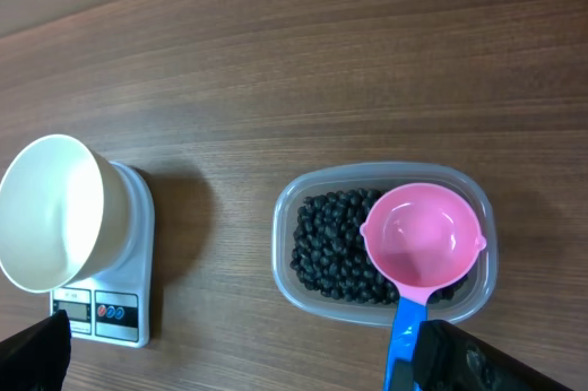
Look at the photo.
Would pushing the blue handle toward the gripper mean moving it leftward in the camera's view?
Yes
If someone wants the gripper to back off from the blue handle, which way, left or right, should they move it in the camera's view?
Left
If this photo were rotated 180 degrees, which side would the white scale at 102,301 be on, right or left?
Right
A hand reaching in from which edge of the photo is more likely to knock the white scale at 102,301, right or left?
Left
